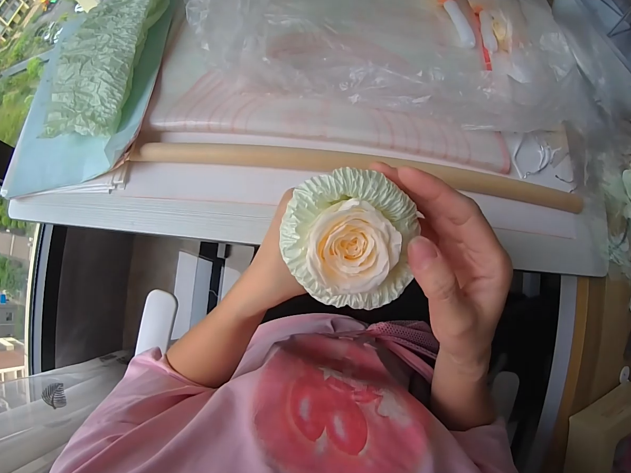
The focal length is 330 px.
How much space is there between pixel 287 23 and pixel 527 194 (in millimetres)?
322

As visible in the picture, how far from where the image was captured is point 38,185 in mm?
298

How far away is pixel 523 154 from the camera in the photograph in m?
0.300

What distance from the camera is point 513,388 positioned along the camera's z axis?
395mm

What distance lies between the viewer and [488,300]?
0.165m

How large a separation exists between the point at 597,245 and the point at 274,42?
1.404 ft

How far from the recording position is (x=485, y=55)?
12.74 inches

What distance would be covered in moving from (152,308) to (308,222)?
14.42 inches

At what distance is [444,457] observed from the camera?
0.201 m

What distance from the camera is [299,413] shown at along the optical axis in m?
0.228

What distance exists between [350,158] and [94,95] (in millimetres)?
296

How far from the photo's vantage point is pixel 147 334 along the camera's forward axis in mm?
412

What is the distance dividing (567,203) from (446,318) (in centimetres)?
24.2

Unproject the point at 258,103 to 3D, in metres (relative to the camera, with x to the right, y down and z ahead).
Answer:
(-0.055, -0.134, 0.304)

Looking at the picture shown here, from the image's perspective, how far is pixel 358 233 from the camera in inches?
6.19

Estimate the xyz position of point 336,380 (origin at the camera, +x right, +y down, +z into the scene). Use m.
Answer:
(0.021, 0.130, 0.273)

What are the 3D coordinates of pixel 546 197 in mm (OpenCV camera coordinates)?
(240, -41, 272)

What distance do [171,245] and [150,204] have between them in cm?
88.2
